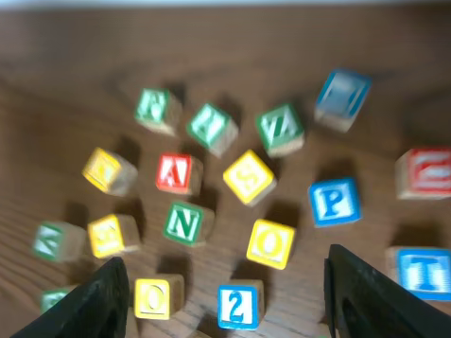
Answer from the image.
Q1. Suppose the camera were aimed squarely at the green-framed cube at pixel [190, 219]. Which way, left or right, should it pan to center the green-edged cube at pixel [279, 124]?
A1. right

Q2. Using column numbers that increase to the right, is the column of the green-framed cube at pixel [190, 219] the smaller number compared with the green-edged cube at pixel [279, 124]?
A2. yes

Q3. If rows were numbered upward starting from the bottom edge, which of the green-edged cube at pixel [279, 124] or the yellow block at pixel [268, 252] would be in a higher-numbered row?
A3. the green-edged cube

Q4. When a scanner sweeps this picture from top to bottom, does it reach the yellow block at pixel [268, 252] later than the green-edged cube at pixel [279, 124]?
A4. yes

